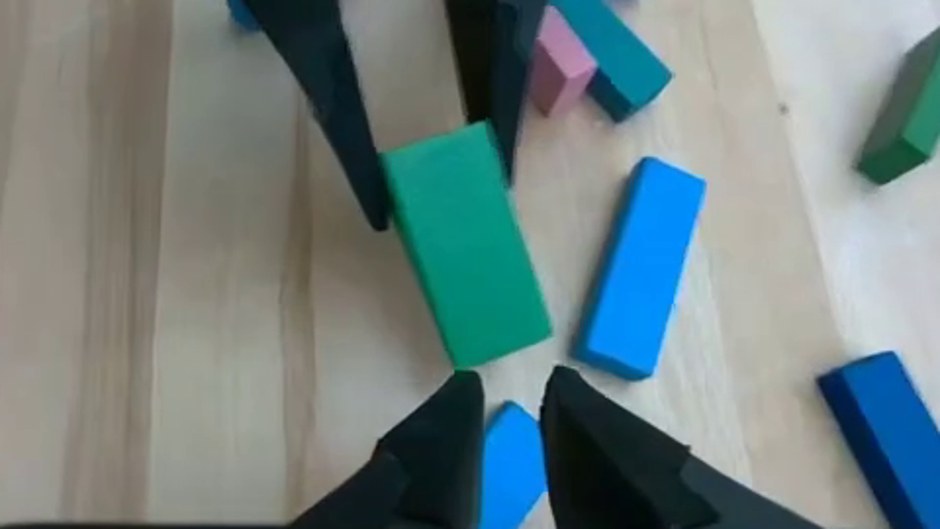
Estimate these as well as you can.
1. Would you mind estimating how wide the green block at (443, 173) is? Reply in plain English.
About 2.9 cm across.
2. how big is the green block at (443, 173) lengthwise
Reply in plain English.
Estimated 5.9 cm.
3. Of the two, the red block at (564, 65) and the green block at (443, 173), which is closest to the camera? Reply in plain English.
the green block
